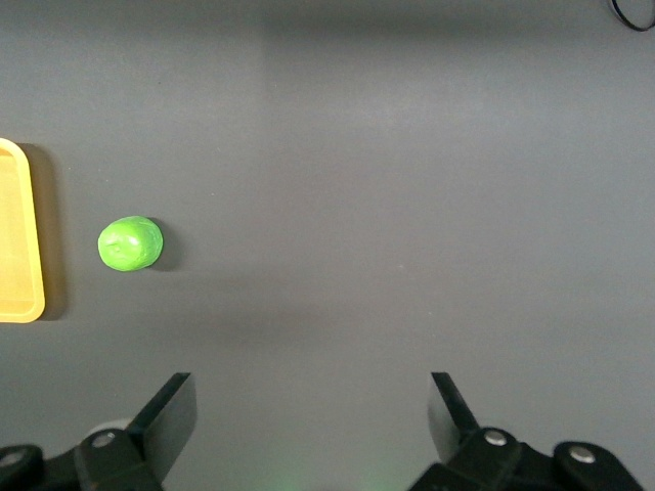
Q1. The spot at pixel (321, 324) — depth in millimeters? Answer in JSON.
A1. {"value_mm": 605}

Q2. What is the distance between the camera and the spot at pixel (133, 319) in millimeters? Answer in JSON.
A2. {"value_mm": 608}

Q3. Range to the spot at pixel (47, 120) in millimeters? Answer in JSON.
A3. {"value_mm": 551}

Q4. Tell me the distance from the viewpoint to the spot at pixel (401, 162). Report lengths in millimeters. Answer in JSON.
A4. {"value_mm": 557}

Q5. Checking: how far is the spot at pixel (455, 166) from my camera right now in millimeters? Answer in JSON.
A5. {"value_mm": 557}

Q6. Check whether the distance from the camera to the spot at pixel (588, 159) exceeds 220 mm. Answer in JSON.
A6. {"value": true}

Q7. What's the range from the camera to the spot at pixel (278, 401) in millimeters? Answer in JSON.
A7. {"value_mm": 632}

